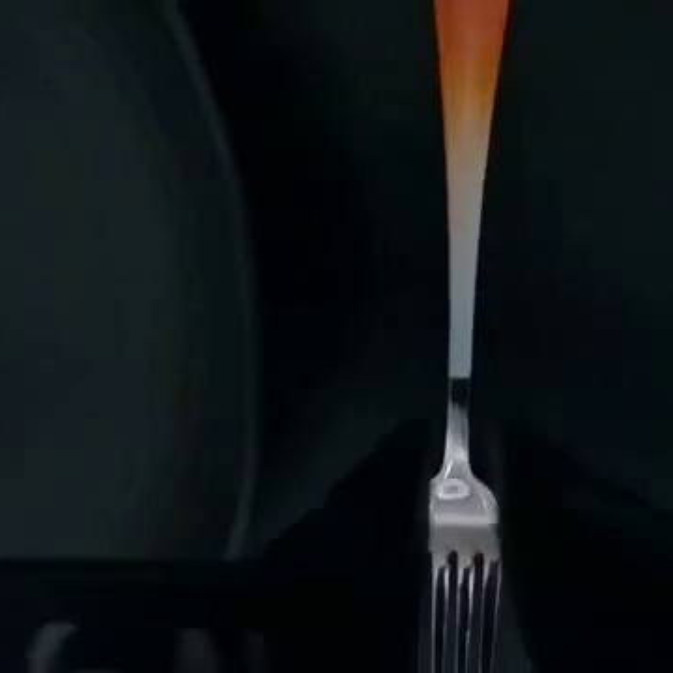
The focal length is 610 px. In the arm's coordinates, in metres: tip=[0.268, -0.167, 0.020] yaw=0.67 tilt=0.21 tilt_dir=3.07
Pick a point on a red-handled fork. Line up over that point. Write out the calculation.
Red-handled fork: pixel (466, 281)
Where the gripper would land: (483, 401)
Error right in the image: about -0.004 m
Error up in the image: about 0.027 m
Image right, in the arm's axes = (cos(yaw), sin(yaw)) = (cos(0.67), sin(0.67)) = (0.784, 0.621)
Image up, in the arm's axes = (-sin(yaw), cos(yaw)) = (-0.621, 0.784)
Move = error right * image right + error up * image up = -0.004 * (0.784, 0.621) + 0.027 * (-0.621, 0.784) = (-0.020, 0.019) m
New position = tip + move = (0.268, -0.167) + (-0.020, 0.019) = (0.248, -0.148) m
Distance to move = sqrt((-0.020)^2 + 0.019^2) = 0.028 m
Lined up already (within 0.02 m)? 0.028 >= 0.02, so no
